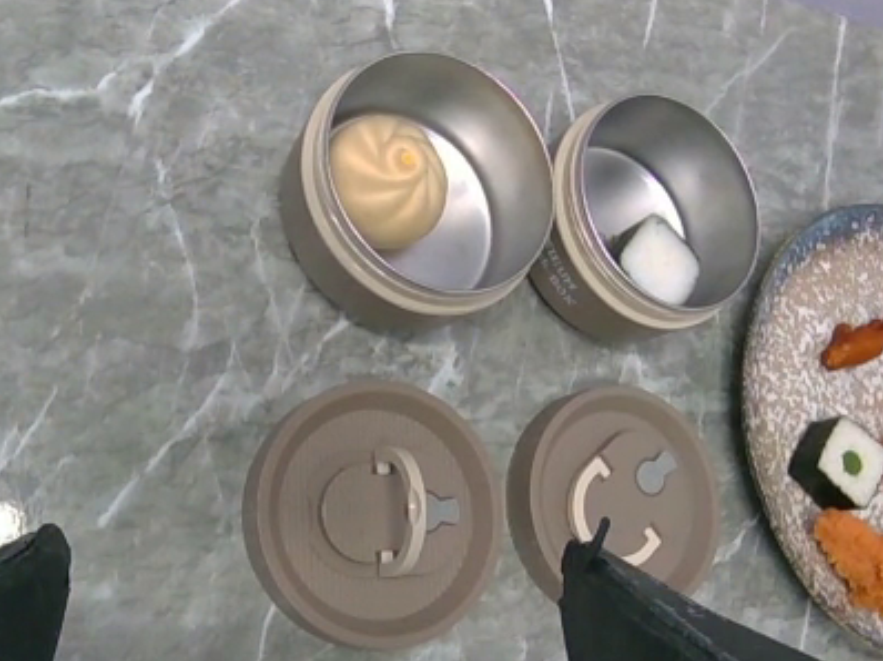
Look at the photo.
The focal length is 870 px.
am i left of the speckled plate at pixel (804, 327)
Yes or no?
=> Yes.
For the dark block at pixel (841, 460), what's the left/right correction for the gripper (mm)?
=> Right by 269 millimetres.
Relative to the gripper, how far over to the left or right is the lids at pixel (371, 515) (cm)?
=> Right by 1.5 centimetres.
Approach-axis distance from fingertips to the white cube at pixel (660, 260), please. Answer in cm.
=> 26.6 centimetres.
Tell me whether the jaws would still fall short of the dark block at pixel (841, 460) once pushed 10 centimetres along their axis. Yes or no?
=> Yes.
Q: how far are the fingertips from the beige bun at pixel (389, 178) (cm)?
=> 25.8 centimetres.
